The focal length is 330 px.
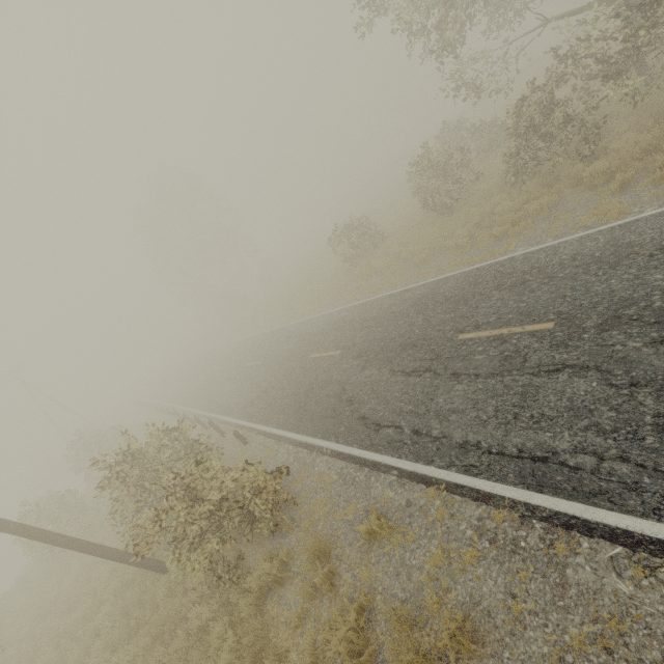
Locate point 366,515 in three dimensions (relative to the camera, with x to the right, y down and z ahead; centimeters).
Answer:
(71, 374, 679)

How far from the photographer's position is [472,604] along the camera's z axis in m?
4.55

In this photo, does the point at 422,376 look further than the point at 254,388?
No

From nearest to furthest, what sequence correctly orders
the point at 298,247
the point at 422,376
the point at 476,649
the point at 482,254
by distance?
the point at 476,649
the point at 422,376
the point at 482,254
the point at 298,247

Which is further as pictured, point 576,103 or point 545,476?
point 576,103

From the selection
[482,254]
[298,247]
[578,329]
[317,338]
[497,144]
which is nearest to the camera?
[578,329]

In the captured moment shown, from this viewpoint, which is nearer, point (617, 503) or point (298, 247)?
point (617, 503)

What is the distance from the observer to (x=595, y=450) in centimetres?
476

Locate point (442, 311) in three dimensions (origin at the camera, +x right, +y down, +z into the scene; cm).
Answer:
(338, -62, 1016)

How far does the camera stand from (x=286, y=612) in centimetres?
637

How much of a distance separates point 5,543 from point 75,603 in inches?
1332

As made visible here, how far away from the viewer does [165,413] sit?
24.9 meters

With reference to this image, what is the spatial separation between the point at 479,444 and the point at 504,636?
104 inches

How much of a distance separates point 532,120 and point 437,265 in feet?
19.5

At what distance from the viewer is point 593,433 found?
4.93 m

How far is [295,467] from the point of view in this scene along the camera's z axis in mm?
9648

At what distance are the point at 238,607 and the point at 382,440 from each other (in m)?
4.59

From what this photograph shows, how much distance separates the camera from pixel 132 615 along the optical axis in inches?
381

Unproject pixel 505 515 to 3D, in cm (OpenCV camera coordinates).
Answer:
(265, 280, 507)

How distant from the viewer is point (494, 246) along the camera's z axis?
11680mm

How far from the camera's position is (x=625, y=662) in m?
3.38

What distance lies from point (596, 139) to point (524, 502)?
41.8ft
